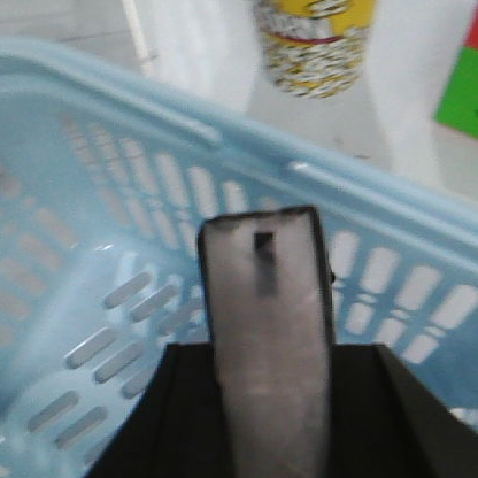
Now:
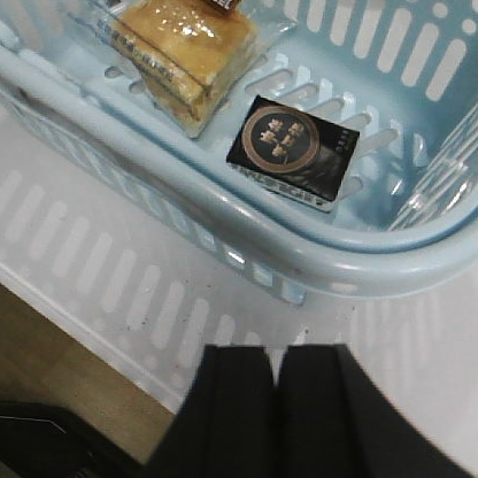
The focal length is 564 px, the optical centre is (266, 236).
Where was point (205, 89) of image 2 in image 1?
hidden
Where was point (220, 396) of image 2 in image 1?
on the gripper
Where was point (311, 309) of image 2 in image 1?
out of view
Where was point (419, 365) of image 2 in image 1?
out of view
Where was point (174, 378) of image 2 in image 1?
out of view
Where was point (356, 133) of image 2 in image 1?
hidden
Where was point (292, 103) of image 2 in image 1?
hidden
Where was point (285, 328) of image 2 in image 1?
out of view
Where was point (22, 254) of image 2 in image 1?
out of view
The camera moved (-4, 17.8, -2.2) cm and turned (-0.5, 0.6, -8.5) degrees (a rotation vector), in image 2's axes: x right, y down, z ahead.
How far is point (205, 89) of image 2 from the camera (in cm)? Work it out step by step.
Match in image 1: hidden, so can't triangulate
Depth by eye ≈ 35.6 cm
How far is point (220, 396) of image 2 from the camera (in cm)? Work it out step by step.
Match in image 1: it moves with the camera, so can't triangulate
Depth by eye ≈ 9.1 cm
